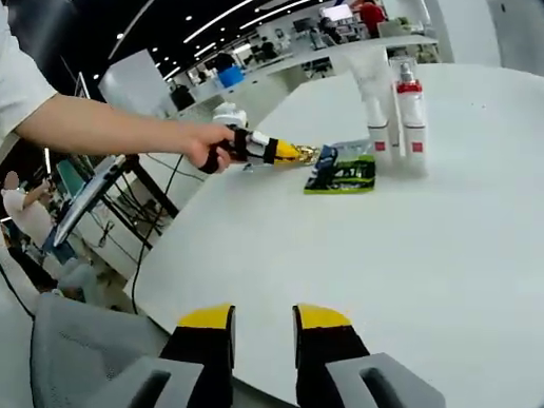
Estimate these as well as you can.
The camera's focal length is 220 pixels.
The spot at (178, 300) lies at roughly 0.287m from the camera.
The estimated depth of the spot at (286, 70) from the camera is 2.610m.
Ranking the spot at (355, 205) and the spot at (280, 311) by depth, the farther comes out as the spot at (355, 205).
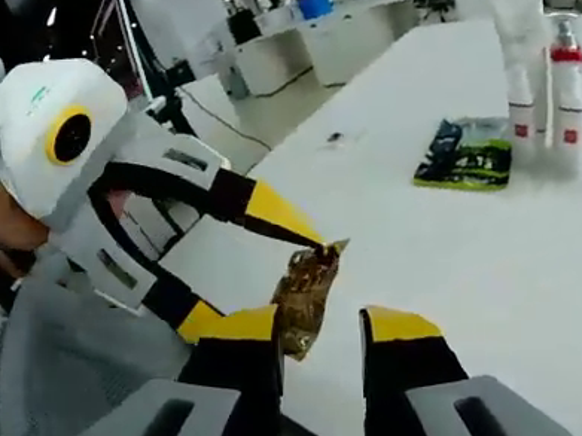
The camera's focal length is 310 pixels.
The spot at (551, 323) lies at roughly 0.161m from the camera.
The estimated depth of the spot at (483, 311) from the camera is 0.201m.
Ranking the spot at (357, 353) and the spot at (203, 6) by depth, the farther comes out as the spot at (203, 6).
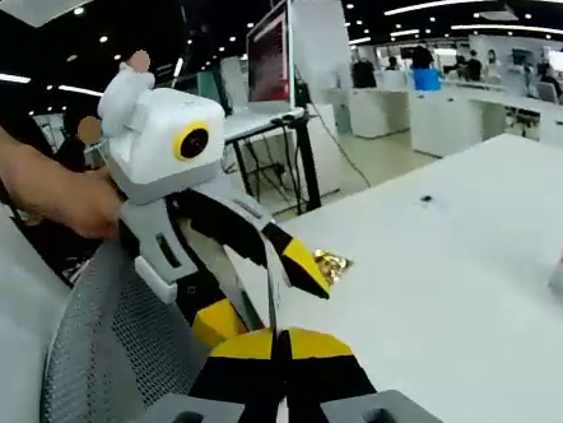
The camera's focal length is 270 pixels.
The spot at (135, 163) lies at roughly 0.138m from the camera.
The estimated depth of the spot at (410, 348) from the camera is 0.223m.
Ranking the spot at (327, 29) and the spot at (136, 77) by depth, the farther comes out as the spot at (327, 29).
